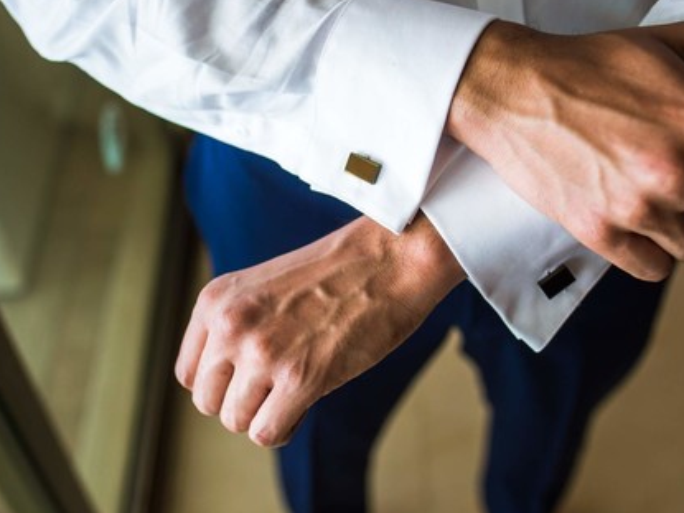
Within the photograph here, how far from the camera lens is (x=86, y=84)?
1.39 meters

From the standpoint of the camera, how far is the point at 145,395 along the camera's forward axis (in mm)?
1310

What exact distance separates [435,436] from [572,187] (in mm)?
870

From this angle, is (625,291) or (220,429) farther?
(220,429)

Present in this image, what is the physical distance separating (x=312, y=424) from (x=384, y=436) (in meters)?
0.47

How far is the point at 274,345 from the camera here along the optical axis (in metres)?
0.51

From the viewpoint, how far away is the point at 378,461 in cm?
127

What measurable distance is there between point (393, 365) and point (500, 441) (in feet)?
0.88

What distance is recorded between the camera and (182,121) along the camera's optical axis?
1.86 feet

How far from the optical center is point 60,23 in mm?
526

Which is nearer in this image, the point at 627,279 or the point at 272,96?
the point at 272,96

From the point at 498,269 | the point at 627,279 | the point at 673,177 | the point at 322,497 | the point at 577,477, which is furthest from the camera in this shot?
the point at 577,477

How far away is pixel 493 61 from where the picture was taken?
0.48 m

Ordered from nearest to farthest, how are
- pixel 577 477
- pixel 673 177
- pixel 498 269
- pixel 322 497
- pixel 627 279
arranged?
pixel 673 177
pixel 498 269
pixel 627 279
pixel 322 497
pixel 577 477

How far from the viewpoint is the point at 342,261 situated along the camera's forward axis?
1.78 ft

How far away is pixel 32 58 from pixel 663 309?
3.38ft

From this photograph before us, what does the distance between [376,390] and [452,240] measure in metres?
0.33

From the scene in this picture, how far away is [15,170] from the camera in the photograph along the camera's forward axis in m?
1.27

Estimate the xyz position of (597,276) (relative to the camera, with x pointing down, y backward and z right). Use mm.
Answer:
(13, -564, 162)

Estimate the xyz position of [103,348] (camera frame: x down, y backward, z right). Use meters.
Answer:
(0.14, -1.34, -0.36)

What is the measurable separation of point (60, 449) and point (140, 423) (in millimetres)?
356

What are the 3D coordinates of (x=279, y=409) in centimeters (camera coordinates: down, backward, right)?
(9, -51, -4)

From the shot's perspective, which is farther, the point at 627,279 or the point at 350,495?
the point at 350,495
